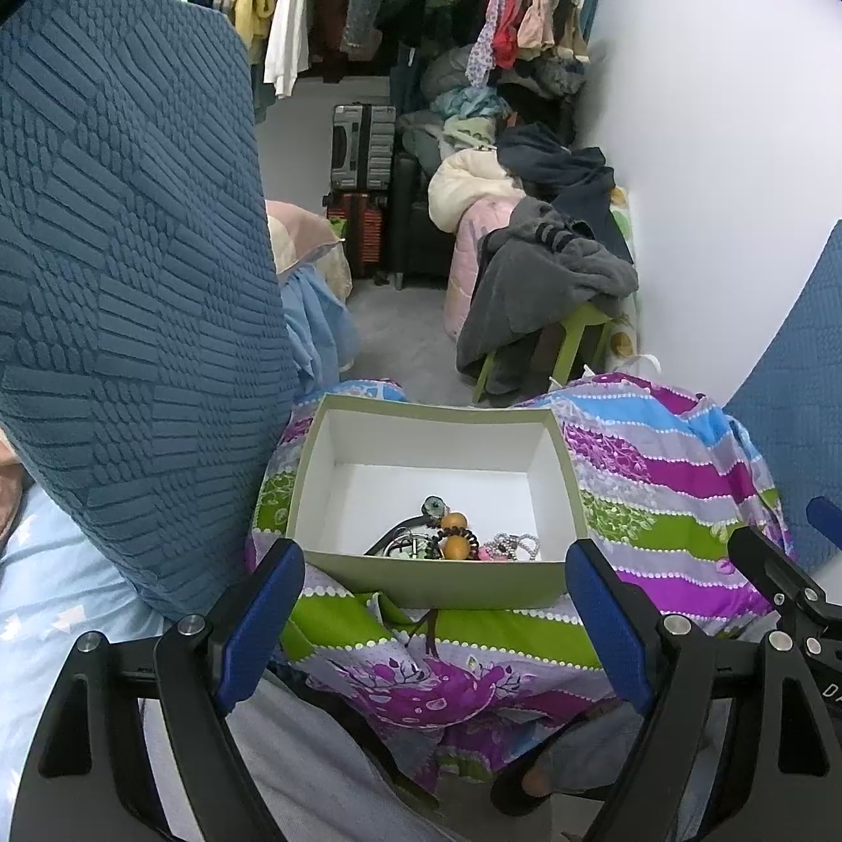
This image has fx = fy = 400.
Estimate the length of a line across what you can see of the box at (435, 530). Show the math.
Actual span ≈ 19.3 cm
Edge pixels: (430, 606), (444, 407)
Span in the image = sqrt((444 - 430)^2 + (606 - 407)^2) = 199 px
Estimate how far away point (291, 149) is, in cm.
167.1
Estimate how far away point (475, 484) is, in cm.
46.5
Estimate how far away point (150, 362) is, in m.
0.20
